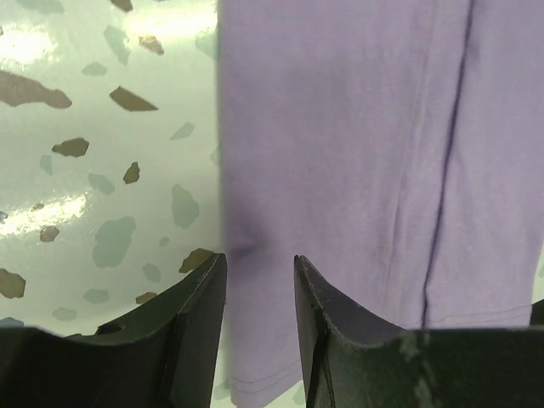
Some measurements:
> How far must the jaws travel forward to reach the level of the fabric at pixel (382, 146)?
Approximately 0.069 m.
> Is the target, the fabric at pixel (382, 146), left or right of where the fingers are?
Right.
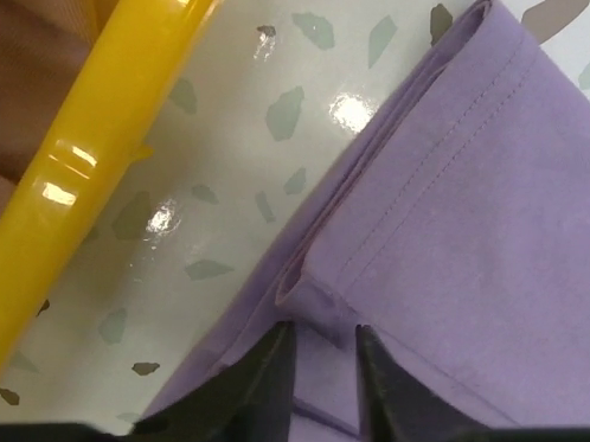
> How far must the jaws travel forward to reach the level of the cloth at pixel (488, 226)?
Approximately 0.031 m.
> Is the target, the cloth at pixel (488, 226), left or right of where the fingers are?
Right.
